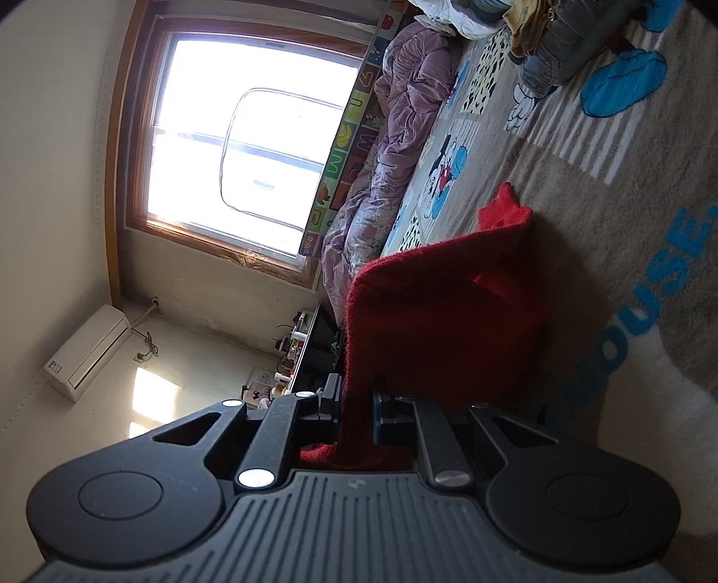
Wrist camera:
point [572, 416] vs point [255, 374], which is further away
Point [255, 374]
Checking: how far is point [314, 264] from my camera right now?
2.13 m
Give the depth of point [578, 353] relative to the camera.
0.19 m
